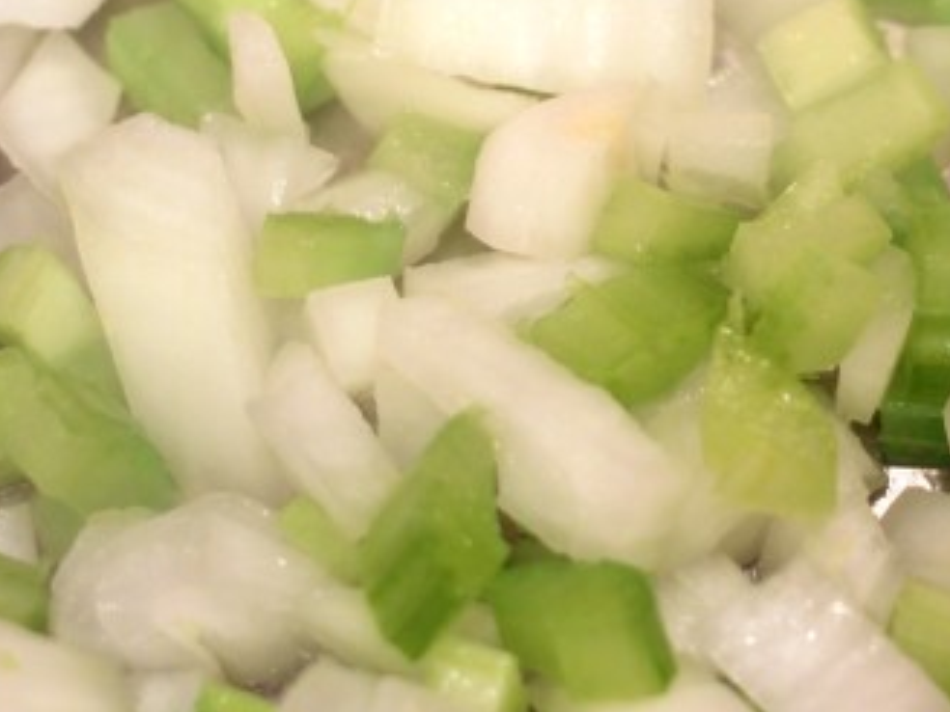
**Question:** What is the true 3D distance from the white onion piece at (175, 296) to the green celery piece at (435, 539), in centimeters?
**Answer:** approx 2.5cm

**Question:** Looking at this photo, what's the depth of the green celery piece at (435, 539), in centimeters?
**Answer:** The camera is 21.4cm from the green celery piece at (435, 539).

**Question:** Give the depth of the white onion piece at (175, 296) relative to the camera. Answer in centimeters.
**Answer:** 22.6cm.

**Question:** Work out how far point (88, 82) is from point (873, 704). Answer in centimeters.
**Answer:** Looks like 6.7cm.

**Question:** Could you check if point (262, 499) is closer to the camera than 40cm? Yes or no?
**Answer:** yes

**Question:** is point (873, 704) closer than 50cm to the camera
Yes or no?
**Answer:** yes

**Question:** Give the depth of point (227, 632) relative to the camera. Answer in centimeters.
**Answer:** I'd estimate 21.8cm.

